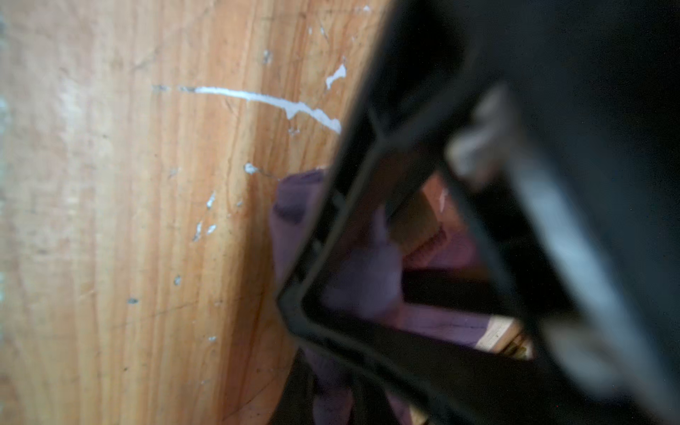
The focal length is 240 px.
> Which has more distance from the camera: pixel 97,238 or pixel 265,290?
Pixel 265,290.
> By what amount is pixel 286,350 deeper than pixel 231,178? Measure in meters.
Approx. 0.025 m.
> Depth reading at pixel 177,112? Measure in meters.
Approx. 0.069 m.
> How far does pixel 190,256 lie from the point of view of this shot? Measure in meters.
Approx. 0.079 m.
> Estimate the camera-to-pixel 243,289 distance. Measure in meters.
Approx. 0.090 m.
